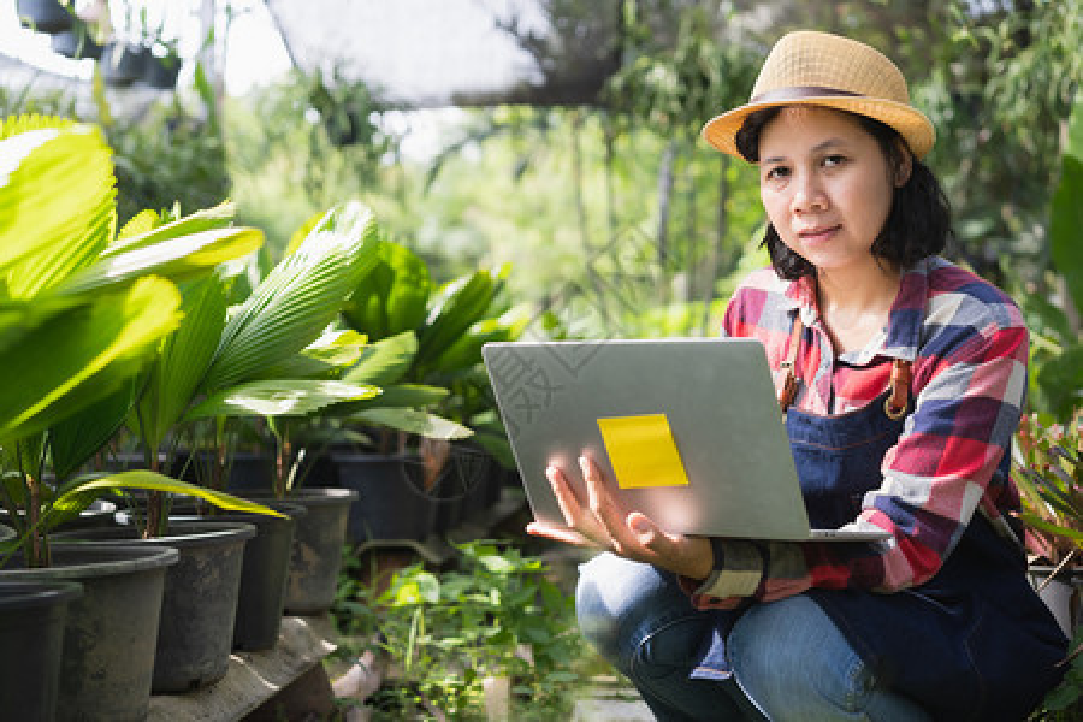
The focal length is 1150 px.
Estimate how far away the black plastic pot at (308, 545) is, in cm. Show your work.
Endpoints: (306, 488), (306, 615)
Real size ~ 23.0 cm
Size in pixels = 615 - 488 = 127 px
Distance = focal length * real size / size in pixels = 1150 * 23.0 / 127 = 208.3 cm
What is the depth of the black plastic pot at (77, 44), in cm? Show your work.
Endpoints: (51, 43), (103, 46)
Real size ~ 12.3 cm
Size in pixels = sqrt((103 - 51)**2 + (46 - 43)**2) = 52 px
Distance = focal length * real size / size in pixels = 1150 * 12.3 / 52 = 272.0 cm
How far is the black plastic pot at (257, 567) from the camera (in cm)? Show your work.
Endpoints: (261, 502), (277, 639)
Real size ~ 21.1 cm
Size in pixels = sqrt((277 - 261)**2 + (639 - 502)**2) = 138 px
Distance = focal length * real size / size in pixels = 1150 * 21.1 / 138 = 175.8 cm
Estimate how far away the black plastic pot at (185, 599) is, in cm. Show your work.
Endpoints: (67, 536), (254, 535)
Real size ~ 24.2 cm
Size in pixels = sqrt((254 - 67)**2 + (536 - 535)**2) = 187 px
Distance = focal length * real size / size in pixels = 1150 * 24.2 / 187 = 148.8 cm
